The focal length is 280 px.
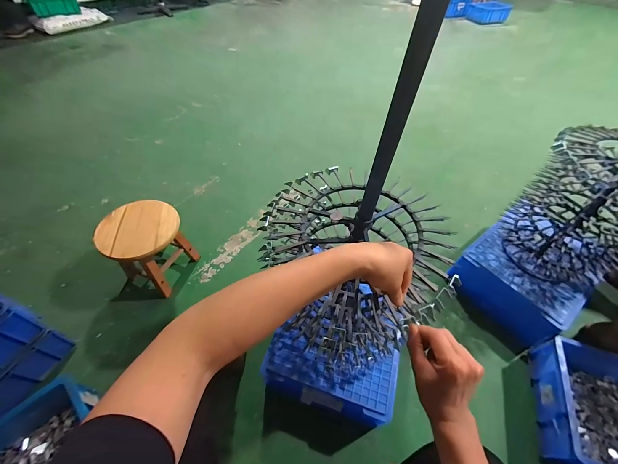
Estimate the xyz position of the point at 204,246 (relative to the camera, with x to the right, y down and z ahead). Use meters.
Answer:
(-0.509, 0.067, 1.340)

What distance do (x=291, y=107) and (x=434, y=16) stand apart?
1593mm

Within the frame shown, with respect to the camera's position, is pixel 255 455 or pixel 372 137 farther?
pixel 372 137

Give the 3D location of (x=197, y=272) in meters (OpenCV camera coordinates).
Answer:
(-0.433, 0.155, 1.071)

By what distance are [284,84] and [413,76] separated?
5.240 ft

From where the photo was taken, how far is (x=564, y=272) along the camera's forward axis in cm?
83.5

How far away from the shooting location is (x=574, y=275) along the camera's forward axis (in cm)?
83.1

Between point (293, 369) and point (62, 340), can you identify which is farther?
point (62, 340)

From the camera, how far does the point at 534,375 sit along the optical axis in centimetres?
82.6

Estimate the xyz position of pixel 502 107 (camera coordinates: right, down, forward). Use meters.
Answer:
(1.139, -0.735, 1.631)

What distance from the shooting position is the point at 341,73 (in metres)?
1.79

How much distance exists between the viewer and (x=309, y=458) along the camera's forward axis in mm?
725

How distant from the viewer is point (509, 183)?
1.56 metres

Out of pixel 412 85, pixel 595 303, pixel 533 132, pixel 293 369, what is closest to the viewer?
pixel 412 85

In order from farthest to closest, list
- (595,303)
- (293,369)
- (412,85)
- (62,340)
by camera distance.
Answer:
(595,303) > (62,340) > (293,369) > (412,85)

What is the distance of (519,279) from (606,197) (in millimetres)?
332

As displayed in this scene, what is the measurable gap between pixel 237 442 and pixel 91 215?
1.22 metres

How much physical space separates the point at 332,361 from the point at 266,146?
1292 mm

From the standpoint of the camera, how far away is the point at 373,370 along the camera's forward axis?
2.336 ft

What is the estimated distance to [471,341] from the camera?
3.025 feet

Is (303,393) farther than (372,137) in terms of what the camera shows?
No

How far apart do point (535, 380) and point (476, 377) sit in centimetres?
71.2

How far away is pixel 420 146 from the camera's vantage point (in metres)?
1.63
